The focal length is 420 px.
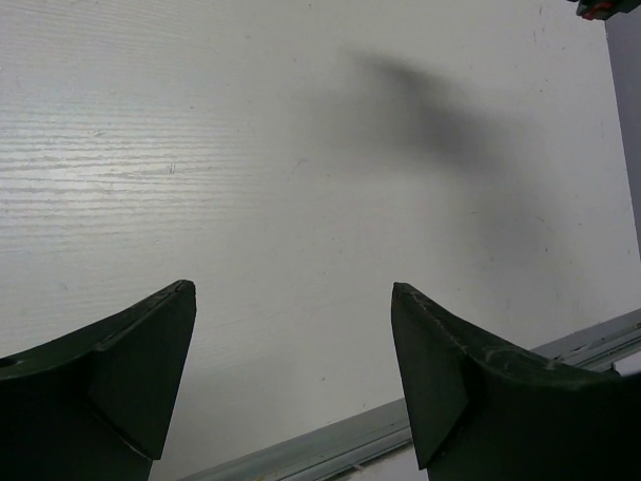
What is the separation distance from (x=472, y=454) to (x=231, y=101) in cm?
28.2

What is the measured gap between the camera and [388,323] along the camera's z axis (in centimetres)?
35.9

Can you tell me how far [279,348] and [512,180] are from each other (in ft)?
1.079

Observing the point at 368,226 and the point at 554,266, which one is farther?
the point at 554,266

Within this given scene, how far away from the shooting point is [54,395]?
0.066 metres

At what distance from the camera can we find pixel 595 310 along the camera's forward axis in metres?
0.537

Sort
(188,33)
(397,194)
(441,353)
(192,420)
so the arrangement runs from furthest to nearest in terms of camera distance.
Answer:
(397,194), (188,33), (192,420), (441,353)

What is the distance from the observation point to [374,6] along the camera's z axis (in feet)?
1.255

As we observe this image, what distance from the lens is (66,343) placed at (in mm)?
86

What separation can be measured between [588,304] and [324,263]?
1.301ft

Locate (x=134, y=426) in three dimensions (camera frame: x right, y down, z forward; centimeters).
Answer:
(-4.5, 4.5, 9.7)

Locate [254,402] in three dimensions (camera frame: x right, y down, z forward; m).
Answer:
(-0.047, 0.115, 0.290)

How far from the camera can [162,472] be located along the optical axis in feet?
0.836

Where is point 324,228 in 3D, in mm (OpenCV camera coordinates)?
(3, -10, 333)

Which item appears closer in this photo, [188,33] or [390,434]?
[188,33]

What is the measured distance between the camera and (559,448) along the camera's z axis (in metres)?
0.056

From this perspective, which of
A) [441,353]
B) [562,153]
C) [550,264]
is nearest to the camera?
[441,353]

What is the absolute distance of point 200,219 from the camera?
0.282 m

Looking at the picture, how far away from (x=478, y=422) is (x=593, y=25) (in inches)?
28.34

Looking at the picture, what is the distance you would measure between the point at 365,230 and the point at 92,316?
215 mm

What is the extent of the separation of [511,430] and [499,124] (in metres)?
0.463

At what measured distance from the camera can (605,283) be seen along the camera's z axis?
55.7cm

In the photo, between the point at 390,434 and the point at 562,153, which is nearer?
the point at 390,434
